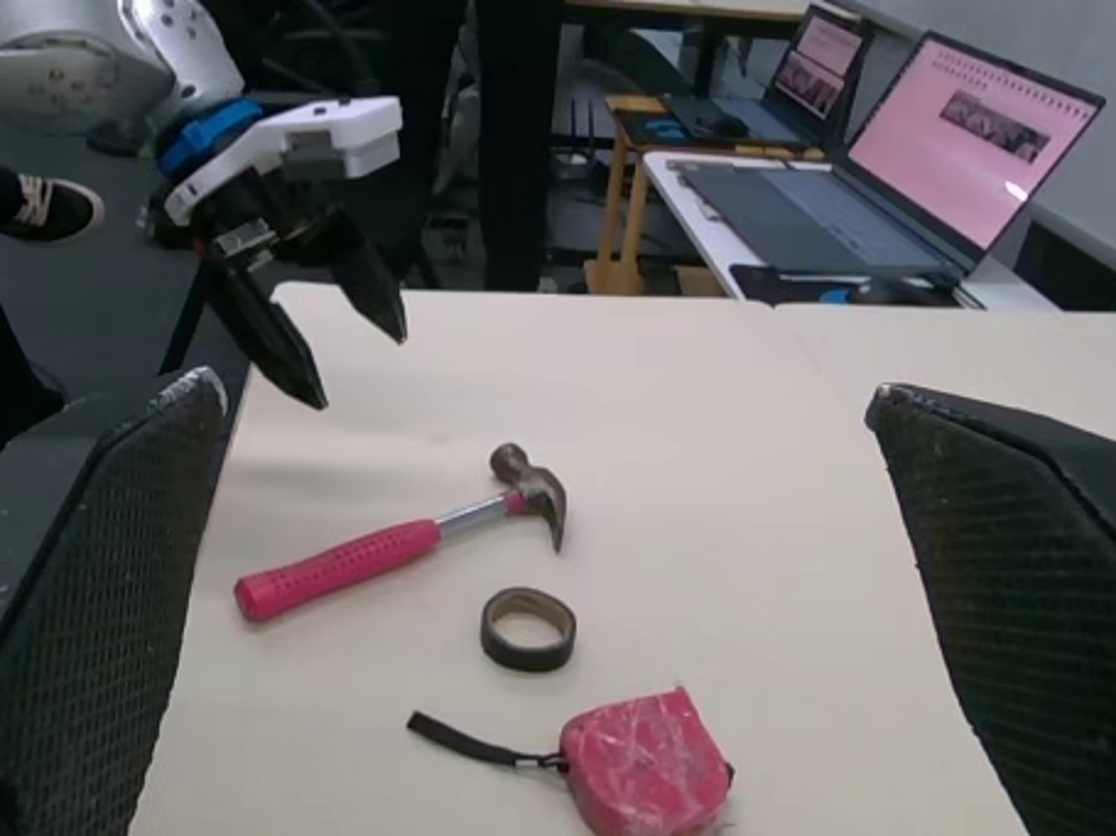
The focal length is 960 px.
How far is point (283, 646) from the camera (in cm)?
41.8
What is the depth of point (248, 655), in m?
0.413
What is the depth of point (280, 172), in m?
0.418
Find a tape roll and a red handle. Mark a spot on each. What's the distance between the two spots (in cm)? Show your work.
Tape roll: at (518, 601), depth ≈ 44.0 cm
Red handle: at (268, 592), depth ≈ 43.0 cm
Offset in the image plane ≈ 11.3 cm
Depth offset = 44.0 − 43.0 = 1.0 cm
Distance = √(offset in the image plane² + depth offset²) = √(11.3² + 1.0²) = 11.3 cm
